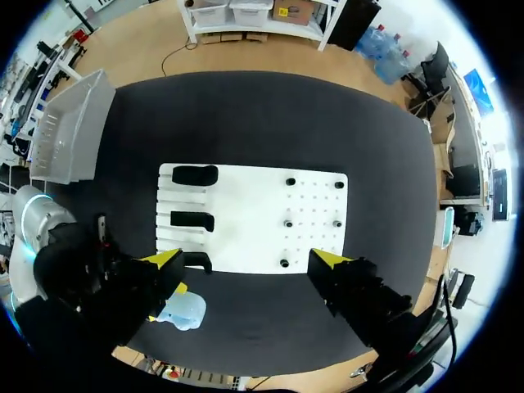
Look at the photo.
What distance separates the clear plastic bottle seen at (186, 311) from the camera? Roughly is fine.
About 4 inches.
